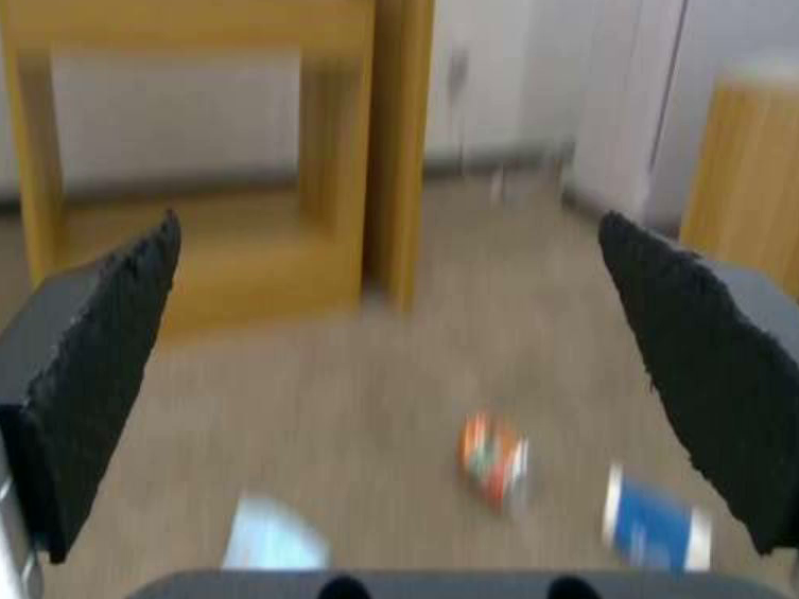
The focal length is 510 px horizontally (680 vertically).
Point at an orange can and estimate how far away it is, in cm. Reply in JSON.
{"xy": [493, 460], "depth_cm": 69.0}
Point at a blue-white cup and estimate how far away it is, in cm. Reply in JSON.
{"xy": [653, 522], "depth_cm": 61.9}
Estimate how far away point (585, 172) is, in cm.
155.2
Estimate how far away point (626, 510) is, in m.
0.64
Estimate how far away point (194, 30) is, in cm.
80.8
